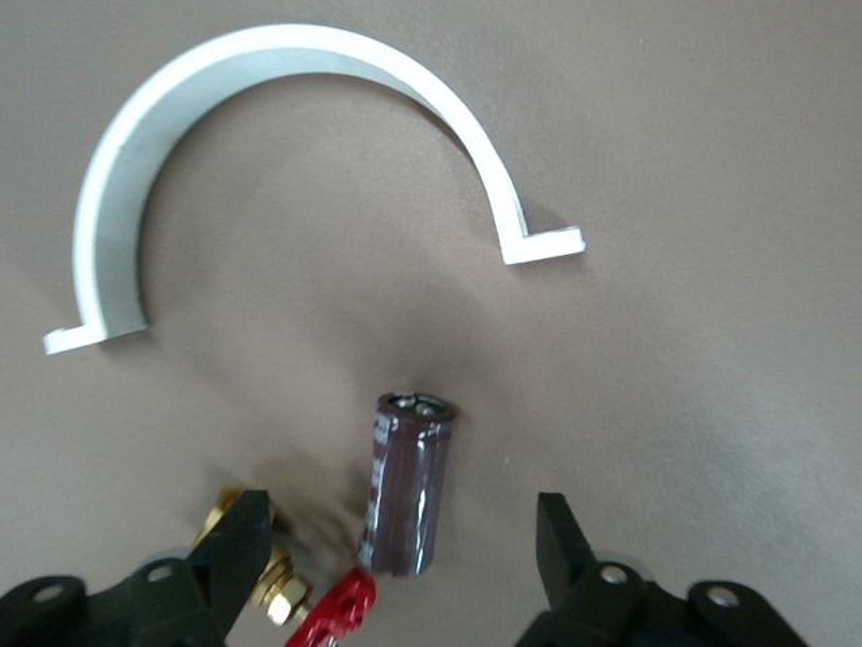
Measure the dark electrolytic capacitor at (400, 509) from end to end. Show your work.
Real size: about 6.5 cm
Opposite edges: (391, 573), (418, 394)
Size in pixels = sqrt((418 - 391)^2 + (573 - 394)^2) = 181 px
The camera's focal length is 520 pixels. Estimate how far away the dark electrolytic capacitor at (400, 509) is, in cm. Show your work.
Depth = focal length * real size / size in pixels = 520 * 6.5 / 181 = 18.7 cm
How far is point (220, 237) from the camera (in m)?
0.20
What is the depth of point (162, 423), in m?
0.22
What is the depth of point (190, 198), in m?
0.20
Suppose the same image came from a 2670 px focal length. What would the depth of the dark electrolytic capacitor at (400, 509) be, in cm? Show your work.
Depth = focal length * real size / size in pixels = 2670 * 6.5 / 181 = 95.9 cm
